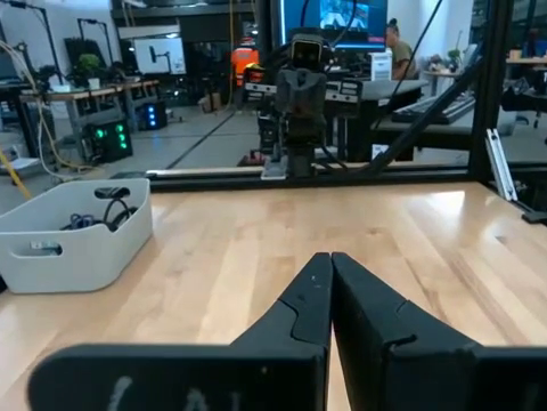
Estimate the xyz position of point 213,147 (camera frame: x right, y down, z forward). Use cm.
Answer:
(-79.5, -77.1, 502.1)

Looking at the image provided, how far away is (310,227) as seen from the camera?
575 mm

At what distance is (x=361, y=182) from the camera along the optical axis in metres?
0.750

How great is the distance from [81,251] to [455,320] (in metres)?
0.400

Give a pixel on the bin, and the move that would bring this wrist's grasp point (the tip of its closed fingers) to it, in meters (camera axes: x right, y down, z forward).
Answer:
[63, 244], offset (-0.243, 0.022, 0.301)

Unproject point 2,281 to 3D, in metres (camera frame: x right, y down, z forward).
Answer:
(-0.324, 0.091, 0.457)

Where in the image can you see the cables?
(84, 222)

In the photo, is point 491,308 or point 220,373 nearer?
point 220,373

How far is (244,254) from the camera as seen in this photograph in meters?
0.508

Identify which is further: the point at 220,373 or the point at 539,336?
the point at 539,336

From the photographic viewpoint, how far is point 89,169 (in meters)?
4.302

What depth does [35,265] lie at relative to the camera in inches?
16.56

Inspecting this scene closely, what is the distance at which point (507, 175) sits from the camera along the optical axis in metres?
0.652

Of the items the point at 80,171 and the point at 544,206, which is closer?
the point at 544,206

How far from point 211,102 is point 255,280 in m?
6.125

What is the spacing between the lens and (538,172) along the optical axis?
2.344 feet

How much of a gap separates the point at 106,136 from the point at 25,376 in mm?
4777

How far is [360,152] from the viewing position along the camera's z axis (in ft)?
3.511

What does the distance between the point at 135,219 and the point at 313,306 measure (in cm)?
48.5
